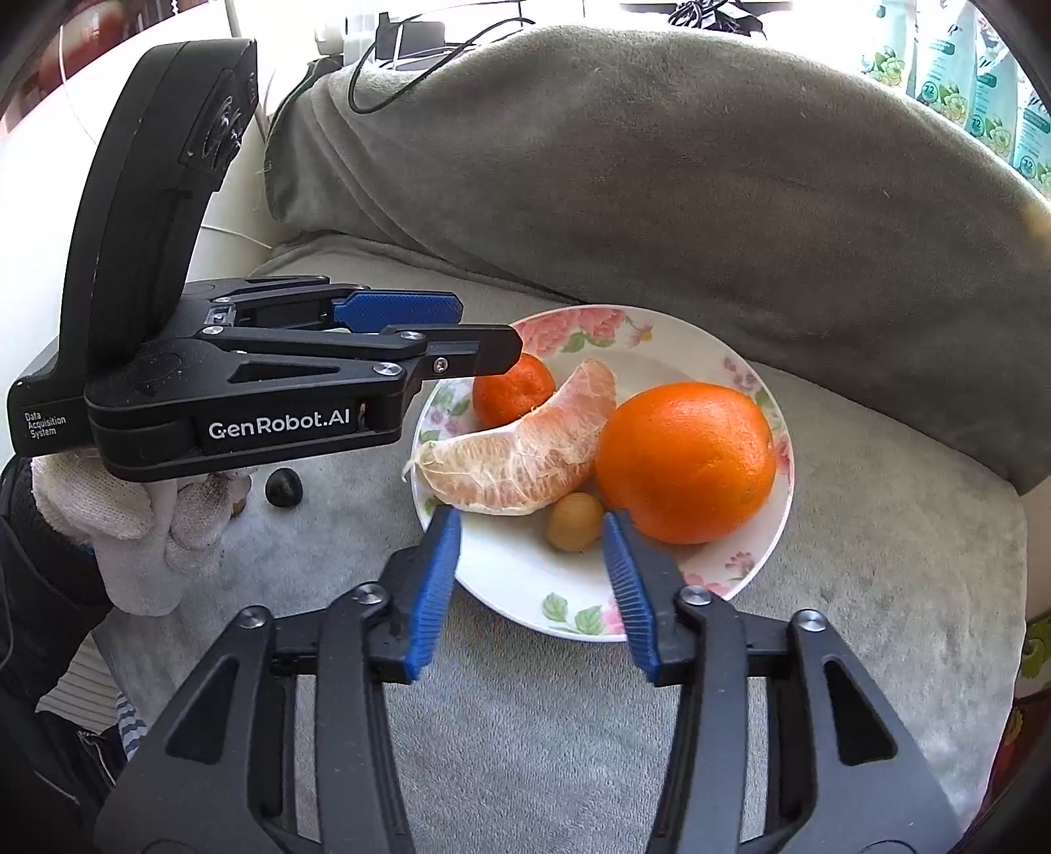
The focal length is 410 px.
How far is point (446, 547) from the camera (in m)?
0.10
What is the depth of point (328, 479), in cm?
21.2
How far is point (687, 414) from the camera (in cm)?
13.3
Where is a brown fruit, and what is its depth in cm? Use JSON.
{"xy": [576, 520], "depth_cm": 16.1}
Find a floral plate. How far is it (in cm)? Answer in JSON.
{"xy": [663, 332], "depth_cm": 21.8}
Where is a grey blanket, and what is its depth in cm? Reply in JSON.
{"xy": [854, 527], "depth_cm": 15.7}
